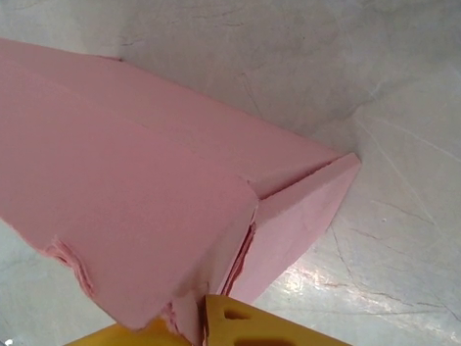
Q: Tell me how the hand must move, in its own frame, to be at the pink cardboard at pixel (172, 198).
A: 0.2 in left; 1.2 in up; 0.3 in forward
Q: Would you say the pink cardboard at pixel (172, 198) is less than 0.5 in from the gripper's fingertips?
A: no
